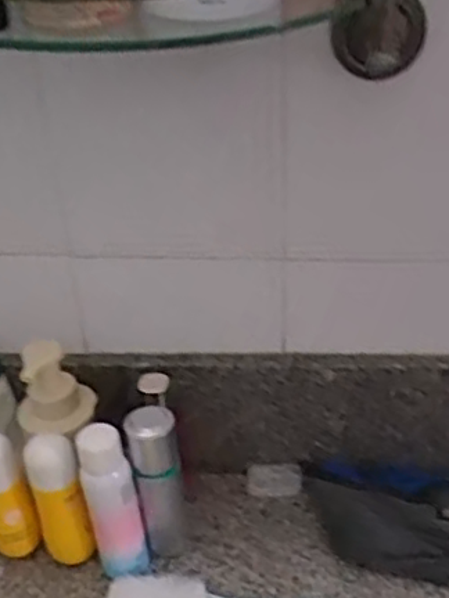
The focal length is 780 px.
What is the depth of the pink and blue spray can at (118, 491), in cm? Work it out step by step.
Endpoints: (94, 422), (131, 575)
True size ≈ 14.4 cm
Apparent size = sqrt((131 - 94)^2 + (575 - 422)^2) = 157 px
Distance from the camera = focal length * true size / apparent size = 780 * 14.4 / 157 = 71.5 cm
